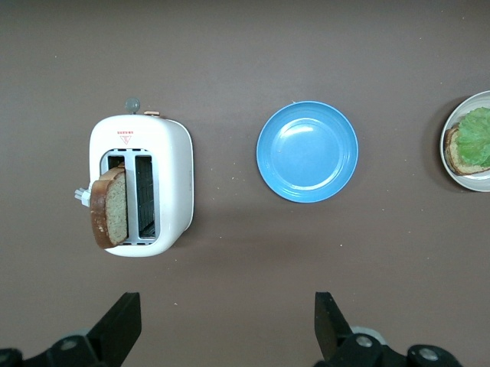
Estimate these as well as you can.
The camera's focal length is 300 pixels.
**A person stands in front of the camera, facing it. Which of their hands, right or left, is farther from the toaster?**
left

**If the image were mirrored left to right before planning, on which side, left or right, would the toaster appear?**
right

